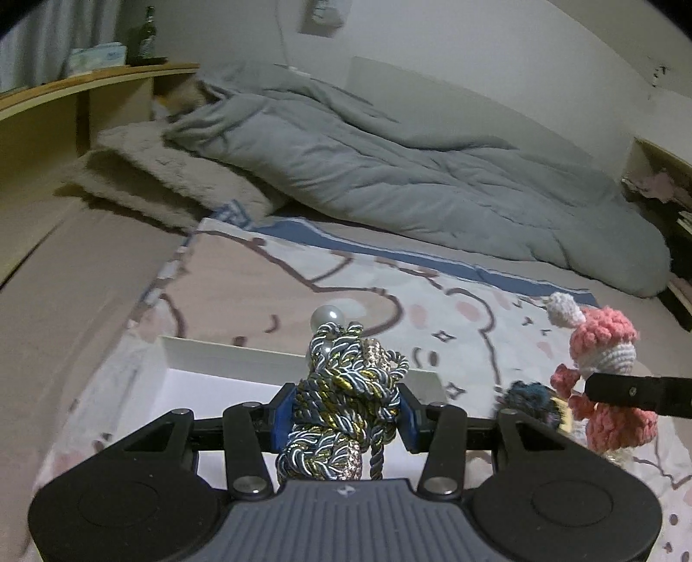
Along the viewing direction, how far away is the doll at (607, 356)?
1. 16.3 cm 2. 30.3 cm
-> 1.
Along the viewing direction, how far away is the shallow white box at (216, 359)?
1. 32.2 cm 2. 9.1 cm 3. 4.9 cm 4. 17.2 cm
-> 1.
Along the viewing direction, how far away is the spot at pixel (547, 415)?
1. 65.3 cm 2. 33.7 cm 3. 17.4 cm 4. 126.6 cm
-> 2.
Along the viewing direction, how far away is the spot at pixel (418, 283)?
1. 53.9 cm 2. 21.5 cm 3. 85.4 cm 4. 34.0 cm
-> 1.
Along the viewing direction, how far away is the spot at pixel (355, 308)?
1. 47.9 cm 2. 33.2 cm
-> 1.
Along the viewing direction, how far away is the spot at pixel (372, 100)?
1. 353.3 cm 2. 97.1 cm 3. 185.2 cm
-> 2.
